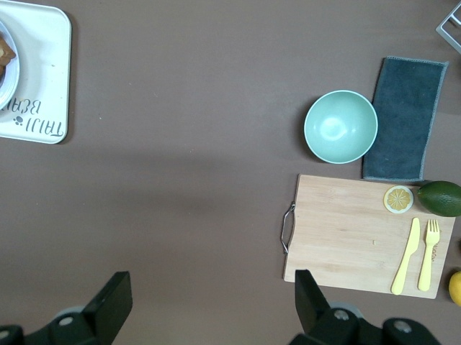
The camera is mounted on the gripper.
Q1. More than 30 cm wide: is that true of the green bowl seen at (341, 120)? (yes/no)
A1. No

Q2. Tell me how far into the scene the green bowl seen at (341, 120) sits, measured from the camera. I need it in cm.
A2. About 54.6 cm

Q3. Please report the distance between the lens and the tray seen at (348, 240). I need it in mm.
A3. About 582 mm

